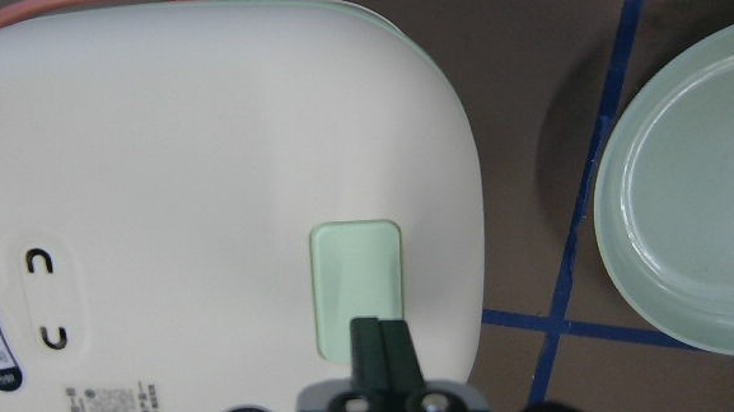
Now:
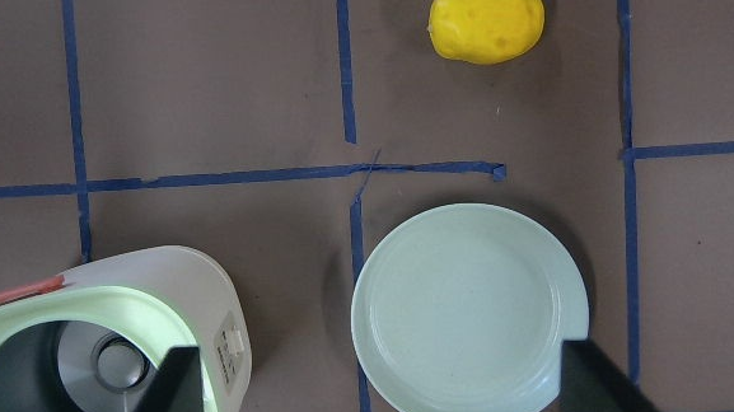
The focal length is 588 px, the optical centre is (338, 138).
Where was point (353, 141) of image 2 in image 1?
out of view
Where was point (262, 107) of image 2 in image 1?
out of view
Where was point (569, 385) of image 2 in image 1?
on the gripper
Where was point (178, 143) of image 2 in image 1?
out of view
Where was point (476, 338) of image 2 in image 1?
out of view
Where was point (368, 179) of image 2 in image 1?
out of view
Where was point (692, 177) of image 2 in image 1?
out of view
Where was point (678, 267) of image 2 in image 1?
out of view
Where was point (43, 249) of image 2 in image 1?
out of view
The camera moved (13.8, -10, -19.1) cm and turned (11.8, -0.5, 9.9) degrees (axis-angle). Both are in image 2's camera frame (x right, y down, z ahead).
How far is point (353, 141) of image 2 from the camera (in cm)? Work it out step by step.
Match in image 1: out of view, so can't triangulate
Estimated depth ≈ 51.6 cm
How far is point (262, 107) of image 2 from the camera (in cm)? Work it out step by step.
Match in image 1: out of view, so can't triangulate
Estimated depth ≈ 51.7 cm
